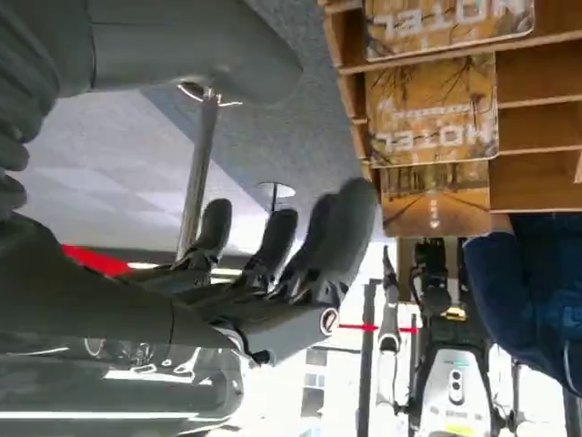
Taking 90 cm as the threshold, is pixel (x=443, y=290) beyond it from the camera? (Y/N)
Y
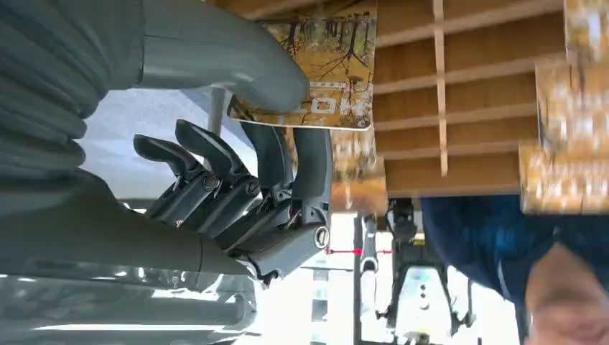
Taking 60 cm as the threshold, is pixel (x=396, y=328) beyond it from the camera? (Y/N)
Y
